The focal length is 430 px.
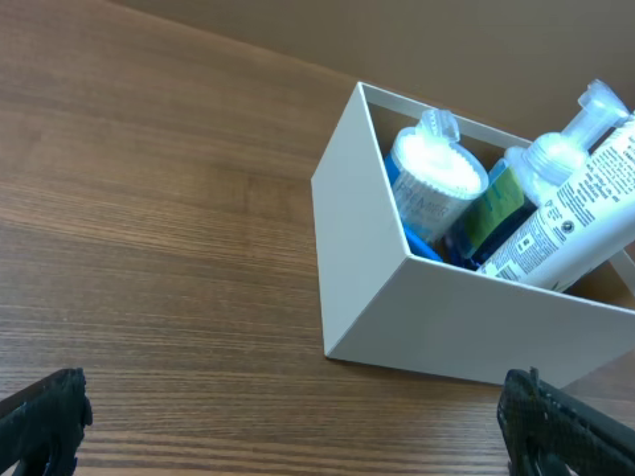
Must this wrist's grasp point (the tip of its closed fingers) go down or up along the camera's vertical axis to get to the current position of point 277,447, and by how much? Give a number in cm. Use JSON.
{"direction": "down", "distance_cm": 7.7}

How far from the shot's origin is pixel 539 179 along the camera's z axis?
1.066ft

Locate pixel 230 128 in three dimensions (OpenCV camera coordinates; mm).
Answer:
(-85, -106, 414)

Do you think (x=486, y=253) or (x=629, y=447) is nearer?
(x=629, y=447)

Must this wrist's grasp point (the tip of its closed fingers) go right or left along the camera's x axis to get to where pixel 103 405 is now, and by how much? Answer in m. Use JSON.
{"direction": "left", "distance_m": 0.100}

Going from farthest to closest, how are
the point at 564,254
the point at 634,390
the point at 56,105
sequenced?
1. the point at 634,390
2. the point at 56,105
3. the point at 564,254

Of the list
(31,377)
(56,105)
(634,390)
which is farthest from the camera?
(634,390)

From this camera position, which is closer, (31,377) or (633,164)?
(31,377)

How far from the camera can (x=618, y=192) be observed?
252mm

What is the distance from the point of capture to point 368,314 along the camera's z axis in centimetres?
24.0

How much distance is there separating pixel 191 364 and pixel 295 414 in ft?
0.216

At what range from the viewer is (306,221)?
1.183 ft

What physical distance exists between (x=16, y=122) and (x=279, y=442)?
0.301m

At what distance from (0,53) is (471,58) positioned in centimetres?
57.4

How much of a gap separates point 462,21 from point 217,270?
50.3 cm

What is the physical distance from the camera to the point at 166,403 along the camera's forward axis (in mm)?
219

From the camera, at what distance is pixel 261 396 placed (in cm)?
24.2

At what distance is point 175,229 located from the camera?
301 millimetres

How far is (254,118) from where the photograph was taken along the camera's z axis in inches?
17.46

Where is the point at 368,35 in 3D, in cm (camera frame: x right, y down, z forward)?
(6.8, -27.3, 58.0)

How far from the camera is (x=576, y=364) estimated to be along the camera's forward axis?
0.292 m

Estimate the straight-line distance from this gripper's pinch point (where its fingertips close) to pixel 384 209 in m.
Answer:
0.160

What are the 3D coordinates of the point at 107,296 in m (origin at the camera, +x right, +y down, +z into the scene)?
(-0.124, 0.035, 0.246)

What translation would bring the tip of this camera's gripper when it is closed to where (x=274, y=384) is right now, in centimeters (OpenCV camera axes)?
(-2.0, 5.2, 15.5)

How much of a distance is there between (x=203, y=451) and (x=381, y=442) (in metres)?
0.104

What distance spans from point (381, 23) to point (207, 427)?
540 mm

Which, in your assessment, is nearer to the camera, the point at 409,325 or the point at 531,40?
the point at 409,325
